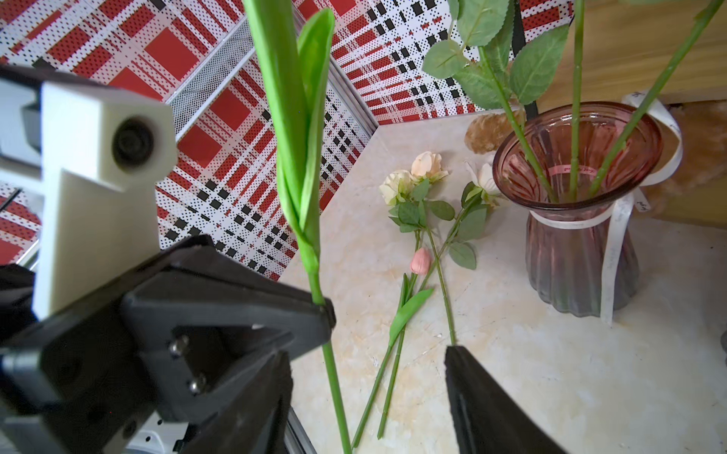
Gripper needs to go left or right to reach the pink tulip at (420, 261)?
right
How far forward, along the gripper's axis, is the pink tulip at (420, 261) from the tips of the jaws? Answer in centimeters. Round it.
31 centimeters
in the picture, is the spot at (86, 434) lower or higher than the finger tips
lower
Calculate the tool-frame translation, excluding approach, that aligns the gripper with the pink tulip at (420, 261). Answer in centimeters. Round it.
9 centimeters to the right, 17 centimeters down
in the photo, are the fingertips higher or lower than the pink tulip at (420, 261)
lower
